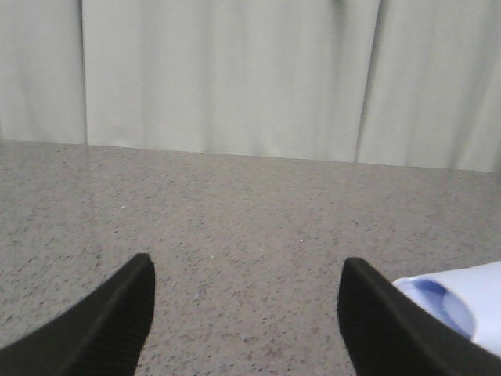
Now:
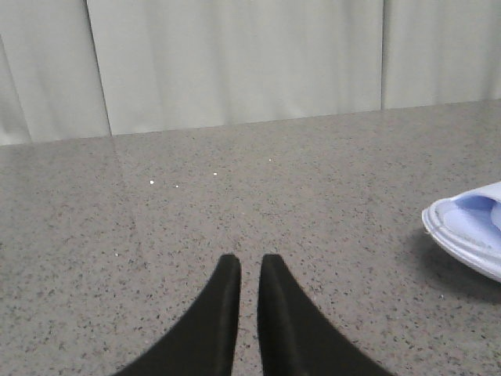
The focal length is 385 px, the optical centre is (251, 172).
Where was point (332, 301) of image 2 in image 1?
[288, 368]
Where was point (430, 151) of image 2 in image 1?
[394, 216]
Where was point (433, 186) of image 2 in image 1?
[393, 254]
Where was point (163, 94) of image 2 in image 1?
[147, 113]
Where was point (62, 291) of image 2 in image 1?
[18, 320]
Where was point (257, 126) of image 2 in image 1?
[235, 160]
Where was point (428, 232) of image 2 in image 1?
hidden
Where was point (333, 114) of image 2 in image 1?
[309, 159]
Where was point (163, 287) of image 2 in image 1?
hidden
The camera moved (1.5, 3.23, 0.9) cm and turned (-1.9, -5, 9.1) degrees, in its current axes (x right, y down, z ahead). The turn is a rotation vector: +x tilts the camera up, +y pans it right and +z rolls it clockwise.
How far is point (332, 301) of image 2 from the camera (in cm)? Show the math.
Same point in image 1: (288, 368)
Lens distortion: small
Corrected for the turn = (288, 368) rotated by (1.9, 5, -9.1) degrees = (351, 344)
Parallax in y = 344 − 301 = 43 px
Pixels from centre = 344 − 172 = 172 px
Depth = (focal length × move down − pixels from centre × move ahead) ÷ parallax = (385 × 3.23 − 172 × 0.9) ÷ 43 = (1243.55 − 154.8) ÷ 43 = 1088.75 ÷ 43 = 25.3 cm
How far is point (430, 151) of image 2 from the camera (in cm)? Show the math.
Same point in image 1: (394, 216)
Lens distortion: small
Corrected for the turn = (394, 216) rotated by (1.9, 5, -9.1) degrees = (438, 178)
Parallax in y = 178 − 151 = 27 px
Pixels from centre = 178 − 172 = 6 px
Depth = (focal length × move down − pixels from centre × move ahead) ÷ parallax = (385 × 3.23 − 6 × 0.9) ÷ 27 = (1243.55 − 5.4) ÷ 27 = 1238.15 ÷ 27 = 45.9 cm
